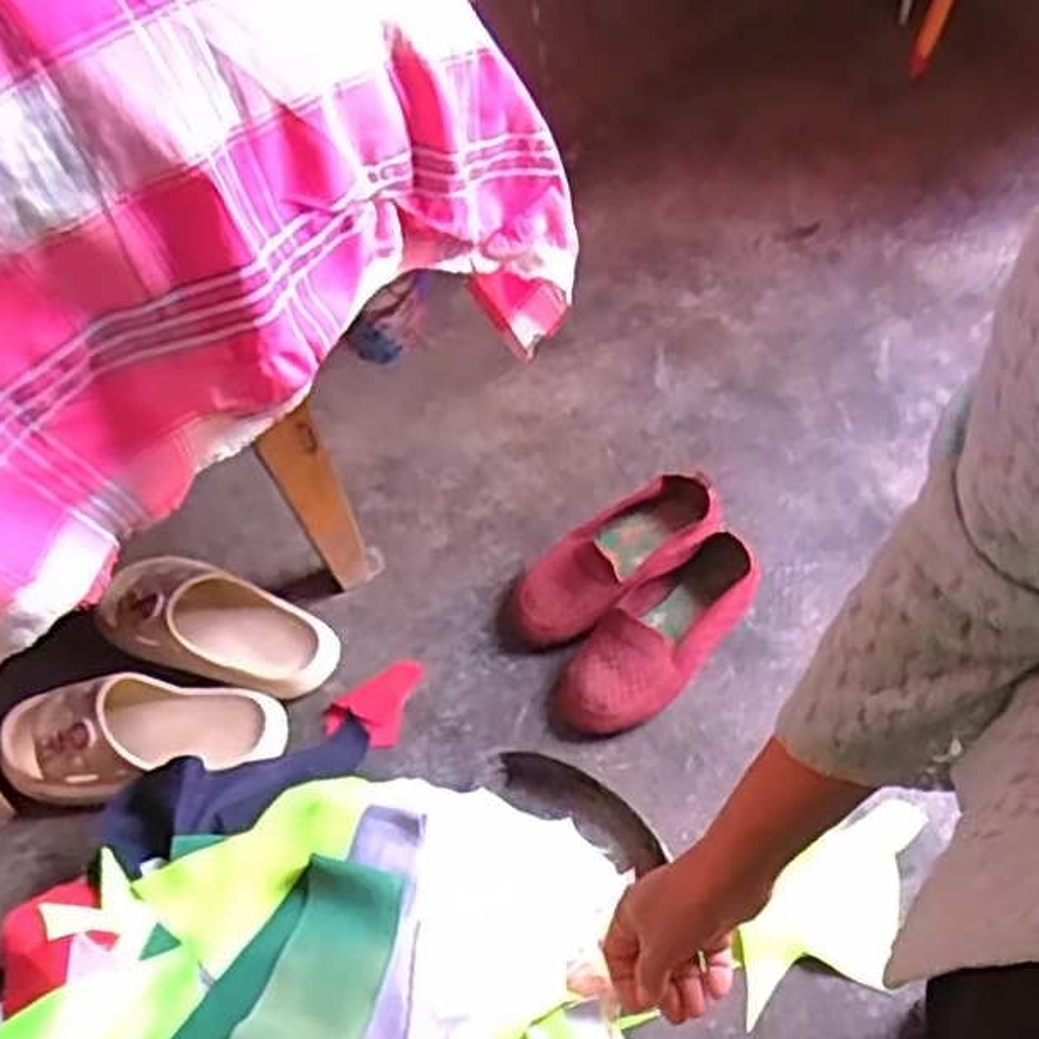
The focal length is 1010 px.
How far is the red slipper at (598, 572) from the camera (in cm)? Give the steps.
Edge pixels: (509, 630), (711, 485)
True span across the view ≈ 23.0 cm
Span in pixels = √((711 - 509)² + (630 - 485)²) = 249 px
Distance = focal length · true span / span in pixels = 1010 · 23.0 / 249 = 93.3 cm
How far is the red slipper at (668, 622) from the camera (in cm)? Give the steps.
Edge pixels: (566, 728), (749, 547)
True span across the view ≈ 22.8 cm
Span in pixels = √((749 - 566)² + (728 - 547)²) = 257 px
Distance = focal length · true span / span in pixels = 1010 · 22.8 / 257 = 89.6 cm
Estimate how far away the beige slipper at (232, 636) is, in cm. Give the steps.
Edge pixels: (104, 590), (337, 667)
True span across the view ≈ 21.7 cm
Span in pixels = √((337 - 104)² + (667 - 590)²) = 245 px
Distance = focal length · true span / span in pixels = 1010 · 21.7 / 245 = 89.5 cm
